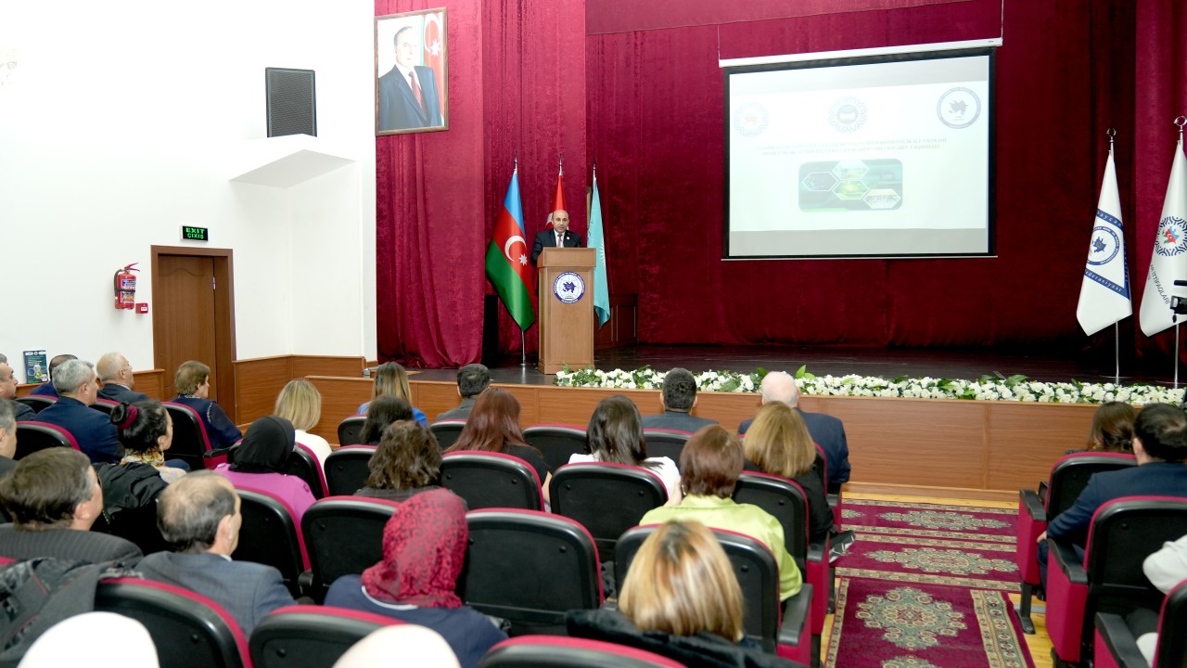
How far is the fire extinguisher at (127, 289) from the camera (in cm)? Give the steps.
Edge pixels: (127, 264), (124, 309)
True size ≈ 36.2 cm
Size in pixels = √((127 - 124)² + (309 - 264)²) = 45 px
Focal length ≈ 820 px
Depth = focal length · true size / size in pixels = 820 · 36.2 / 45 = 659.6 cm
